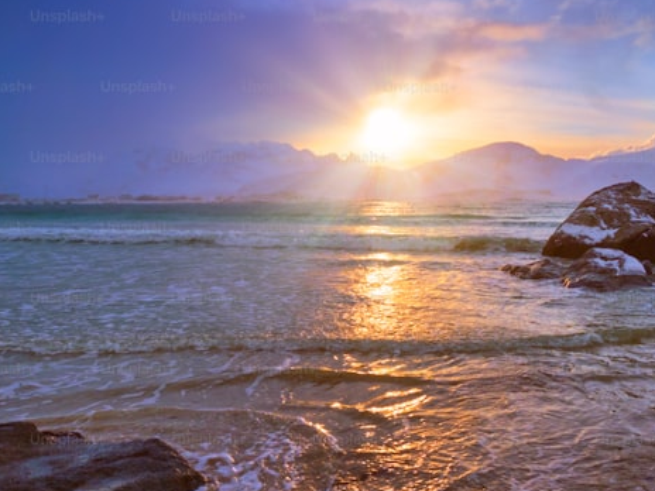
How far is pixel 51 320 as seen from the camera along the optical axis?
34.4ft

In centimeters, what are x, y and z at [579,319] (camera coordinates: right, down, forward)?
(415, 121, 906)

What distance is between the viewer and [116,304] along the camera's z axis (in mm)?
11935

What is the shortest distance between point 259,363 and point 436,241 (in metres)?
19.0

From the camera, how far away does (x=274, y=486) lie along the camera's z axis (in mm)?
4286

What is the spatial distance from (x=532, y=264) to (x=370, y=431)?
10887 mm

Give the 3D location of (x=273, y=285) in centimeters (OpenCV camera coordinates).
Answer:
(-110, 87, 1395)

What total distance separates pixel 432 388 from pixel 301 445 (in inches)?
68.8

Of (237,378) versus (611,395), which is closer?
(611,395)

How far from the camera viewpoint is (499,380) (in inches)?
245

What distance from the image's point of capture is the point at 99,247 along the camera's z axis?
25773mm

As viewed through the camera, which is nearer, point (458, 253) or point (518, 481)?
point (518, 481)

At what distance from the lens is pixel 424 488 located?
13.2ft

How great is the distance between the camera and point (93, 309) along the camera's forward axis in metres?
11.4

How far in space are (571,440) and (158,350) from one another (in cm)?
555

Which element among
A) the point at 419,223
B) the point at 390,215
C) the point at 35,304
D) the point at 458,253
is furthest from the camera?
the point at 390,215

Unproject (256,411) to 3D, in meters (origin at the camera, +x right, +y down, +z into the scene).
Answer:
(-0.59, 1.52, 5.81)

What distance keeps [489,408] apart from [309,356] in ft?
9.24

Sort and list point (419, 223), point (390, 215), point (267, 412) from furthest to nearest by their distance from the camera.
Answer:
point (390, 215) > point (419, 223) > point (267, 412)

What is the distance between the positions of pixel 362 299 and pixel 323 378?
5180mm

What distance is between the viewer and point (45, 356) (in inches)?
330

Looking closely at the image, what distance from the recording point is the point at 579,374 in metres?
6.24

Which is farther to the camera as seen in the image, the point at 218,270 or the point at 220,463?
the point at 218,270
